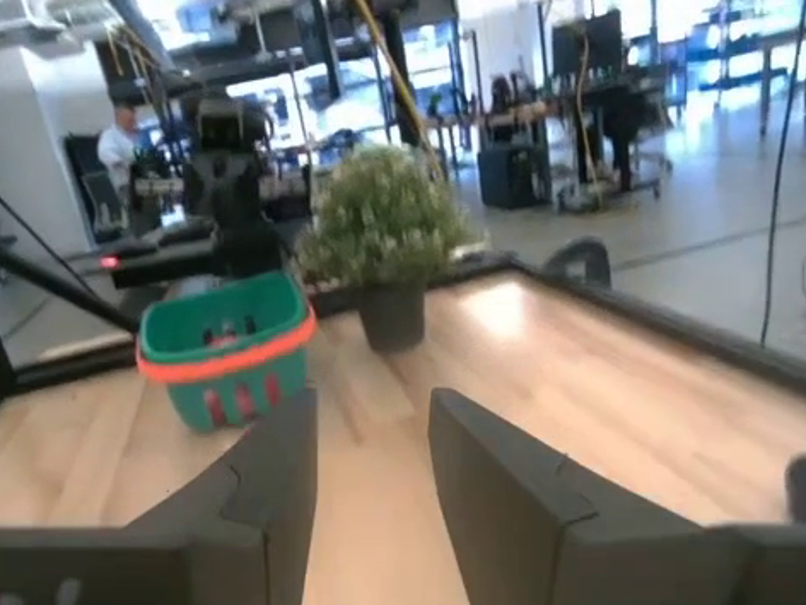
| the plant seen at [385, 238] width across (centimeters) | 14.4 |
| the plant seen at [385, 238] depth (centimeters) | 53.6 |
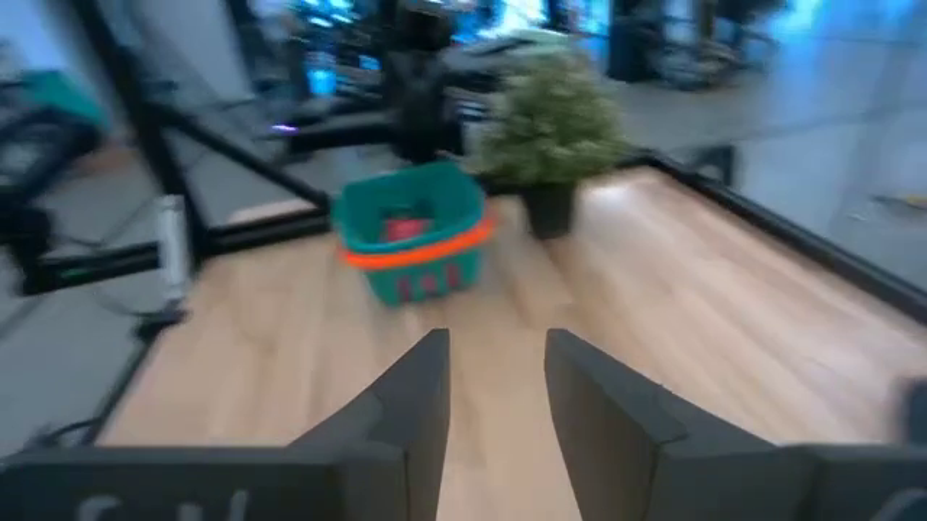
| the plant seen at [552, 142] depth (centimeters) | 50.0 |
